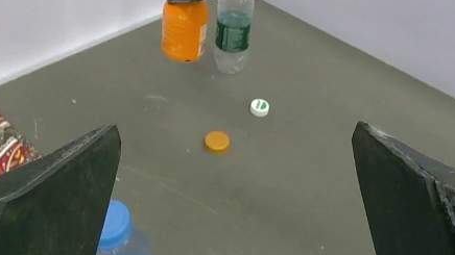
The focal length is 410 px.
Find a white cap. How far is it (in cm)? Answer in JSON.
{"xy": [260, 107], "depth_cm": 71.4}
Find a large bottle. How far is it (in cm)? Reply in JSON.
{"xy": [234, 7], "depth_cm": 69.3}
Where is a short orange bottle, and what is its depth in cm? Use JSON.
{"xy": [183, 19], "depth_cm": 54.3}
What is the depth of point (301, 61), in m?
0.846
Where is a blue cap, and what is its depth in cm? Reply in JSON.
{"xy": [116, 229], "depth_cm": 28.6}
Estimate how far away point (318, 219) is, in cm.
56.2
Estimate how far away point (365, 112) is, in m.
0.741
